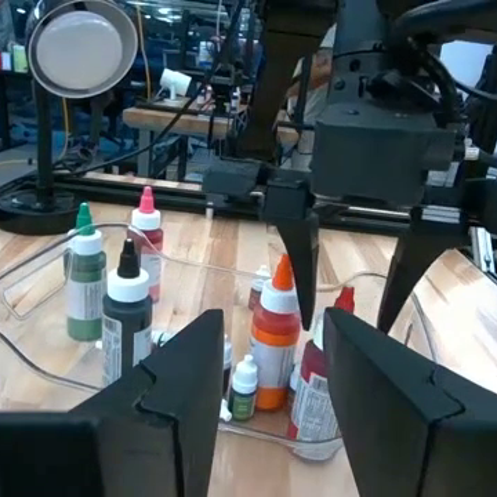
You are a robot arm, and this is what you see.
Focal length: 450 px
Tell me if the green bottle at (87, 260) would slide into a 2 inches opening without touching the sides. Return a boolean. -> true
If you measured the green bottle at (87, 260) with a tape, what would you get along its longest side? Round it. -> 12 centimetres
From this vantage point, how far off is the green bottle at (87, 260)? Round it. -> 36 centimetres
